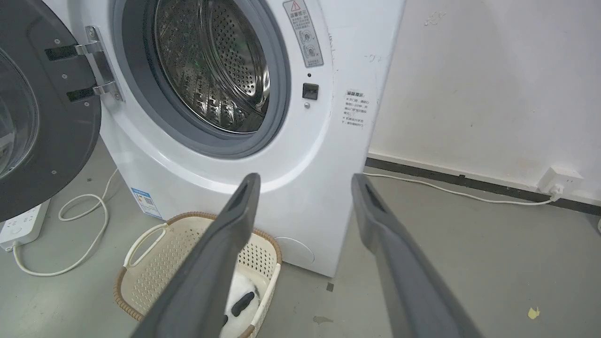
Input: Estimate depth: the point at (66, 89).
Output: Depth: 15.4 inches.
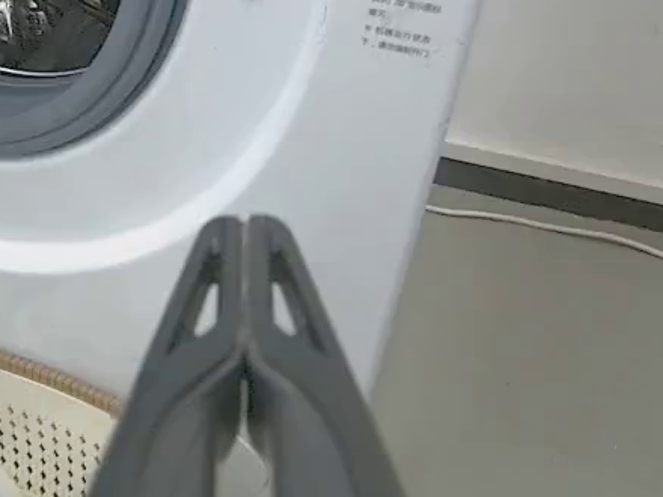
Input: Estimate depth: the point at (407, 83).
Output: Depth: 12.9 inches.
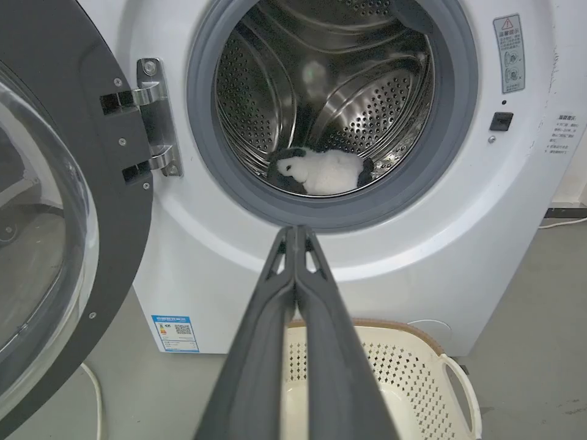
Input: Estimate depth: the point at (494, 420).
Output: Depth: 20.3 inches.
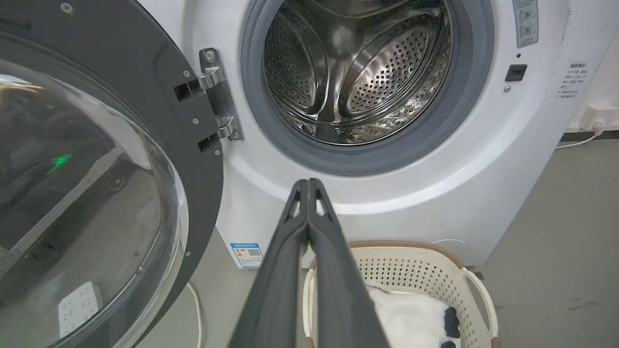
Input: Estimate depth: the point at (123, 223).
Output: Depth: 11.2 inches.
